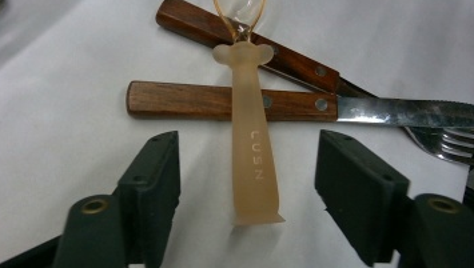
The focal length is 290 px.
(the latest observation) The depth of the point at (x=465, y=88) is 0.177 m.
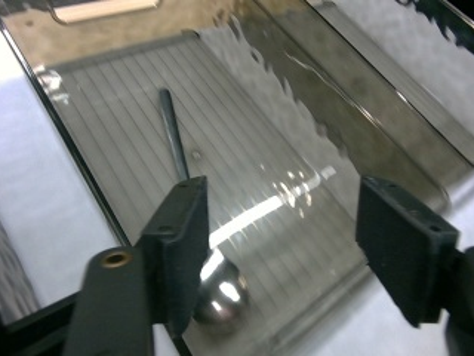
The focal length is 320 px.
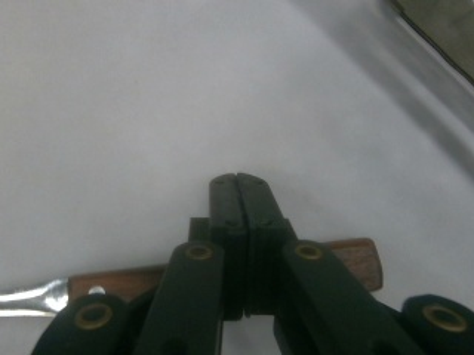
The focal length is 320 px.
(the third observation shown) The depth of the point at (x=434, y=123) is 0.119 m.
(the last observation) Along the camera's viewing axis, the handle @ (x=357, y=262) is 0.093 m out.
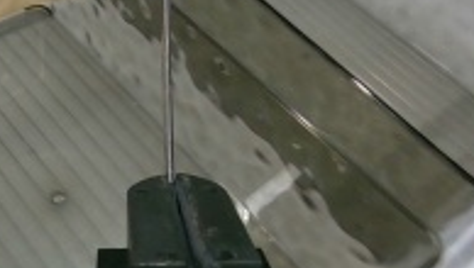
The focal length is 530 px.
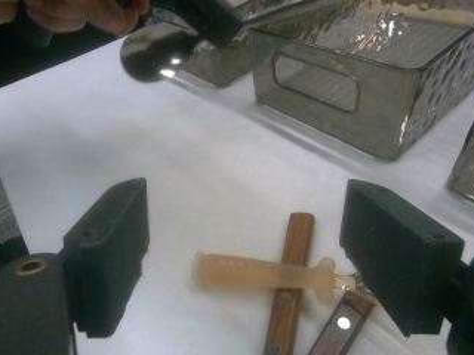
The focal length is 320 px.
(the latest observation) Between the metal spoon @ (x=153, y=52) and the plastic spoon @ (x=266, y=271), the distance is 0.151 m.
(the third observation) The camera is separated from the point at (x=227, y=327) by 0.106 m.
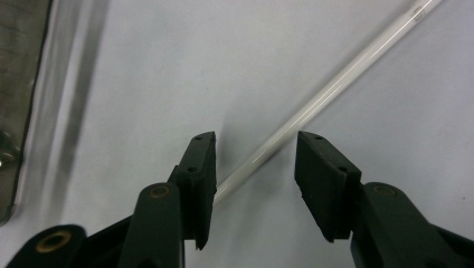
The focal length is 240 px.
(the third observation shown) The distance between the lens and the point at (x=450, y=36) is 0.113 m.
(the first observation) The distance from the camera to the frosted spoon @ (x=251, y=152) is 0.113 m.
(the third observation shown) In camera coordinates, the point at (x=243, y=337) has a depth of 0.105 m.
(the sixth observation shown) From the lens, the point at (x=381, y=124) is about 0.116 m away.
